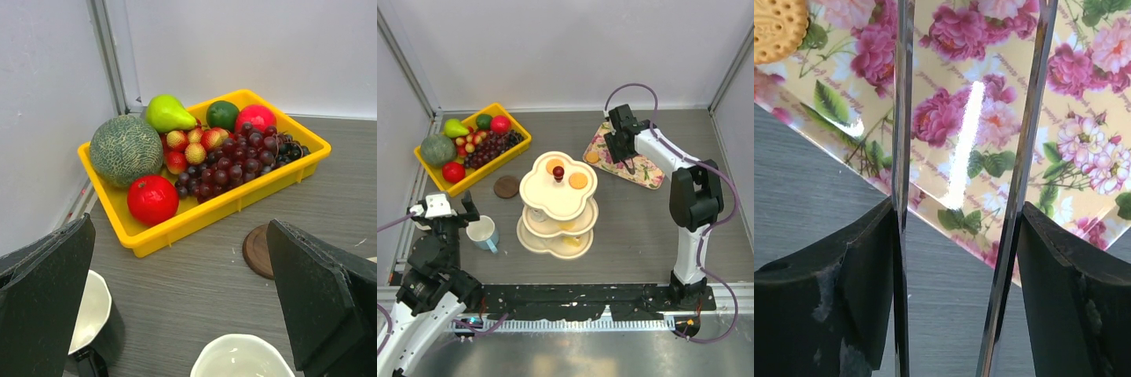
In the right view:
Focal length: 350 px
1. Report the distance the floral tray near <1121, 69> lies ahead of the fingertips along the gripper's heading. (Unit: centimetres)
10.5 centimetres.
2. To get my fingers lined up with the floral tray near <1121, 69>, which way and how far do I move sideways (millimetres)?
Right by 103 millimetres.
